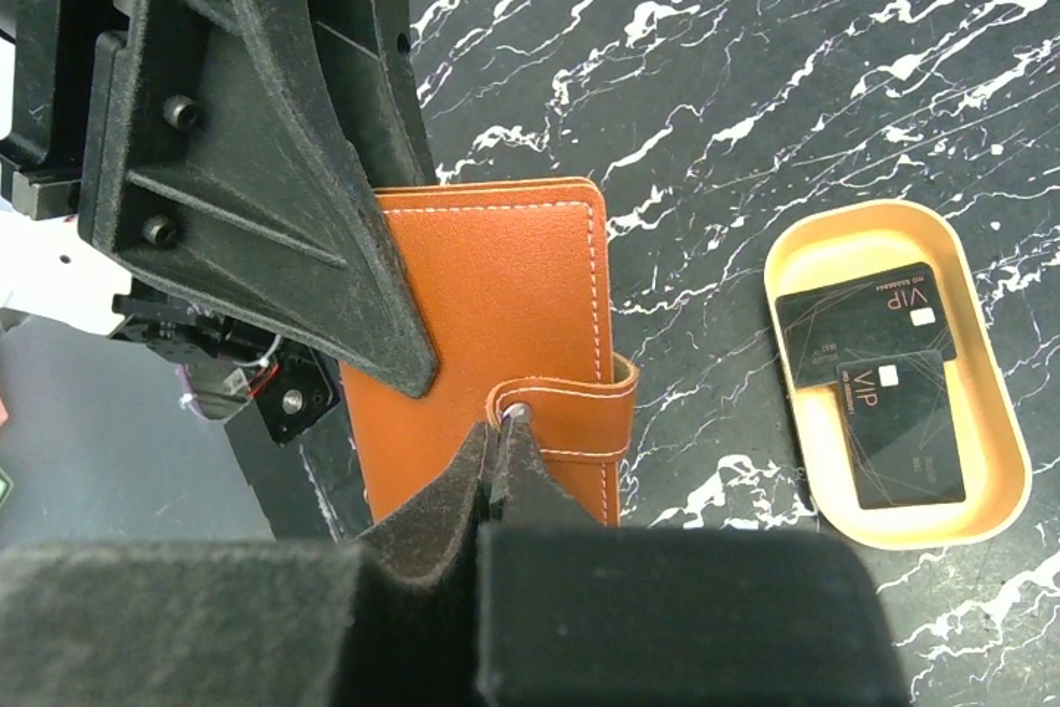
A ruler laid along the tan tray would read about 19.3 cm.
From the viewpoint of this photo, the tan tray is 38.5 cm away.
